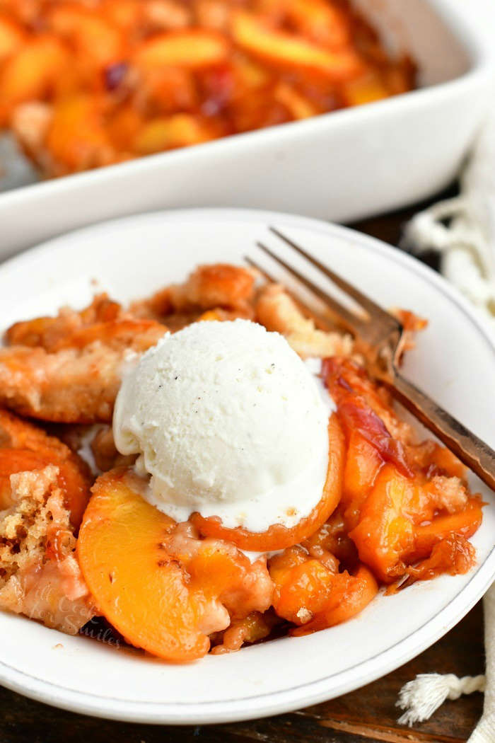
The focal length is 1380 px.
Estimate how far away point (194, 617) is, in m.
0.350
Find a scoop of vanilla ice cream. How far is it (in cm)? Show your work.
Pixel: (226, 425)
Endpoints: (141, 358), (318, 499)
Span in the image = √((318 − 141)² + (499 − 358)²) = 226 px
Actual span ≈ 6.1 cm
Depth = focal length × actual span / span in the image = 1380 × 6.1 / 226 = 37.2 cm
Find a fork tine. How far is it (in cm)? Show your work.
Pixel: (339, 280)
Endpoints: (270, 226), (398, 323)
Span in the image = √((398 − 270)² + (323 − 226)²) = 161 px
Actual span ≈ 5.0 cm
Depth = focal length × actual span / span in the image = 1380 × 5.0 / 161 = 42.9 cm
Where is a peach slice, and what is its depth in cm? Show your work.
Pixel: (163, 574)
Endpoints: (85, 514), (228, 623)
Span in the image = √((228 − 85)² + (623 − 514)²) = 180 px
Actual span ≈ 4.6 cm
Depth = focal length × actual span / span in the image = 1380 × 4.6 / 180 = 35.3 cm
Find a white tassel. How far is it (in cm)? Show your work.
Pixel: (433, 694)
Endpoints: (395, 706), (484, 676)
Span in the image = √((484 − 395)² + (706 − 676)²) = 94 px
Actual span ≈ 2.5 cm
Depth = focal length × actual span / span in the image = 1380 × 2.5 / 94 = 36.7 cm
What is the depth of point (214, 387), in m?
0.371
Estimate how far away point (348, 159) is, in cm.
50.7
